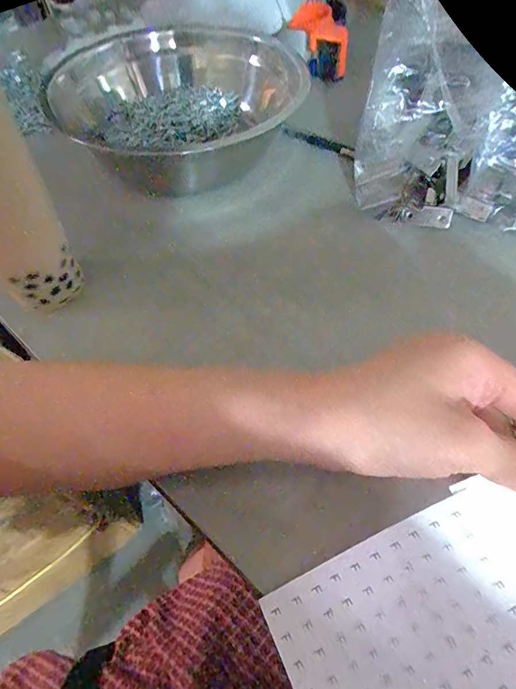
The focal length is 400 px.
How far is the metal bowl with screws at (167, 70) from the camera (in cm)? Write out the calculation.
Endpoints: (42, 90), (309, 90)
True size ≈ 26.3 cm
Size in pixels = 309 - 42 = 267 px
Depth = focal length * true size / size in pixels = 400 * 26.3 / 267 = 39.4 cm
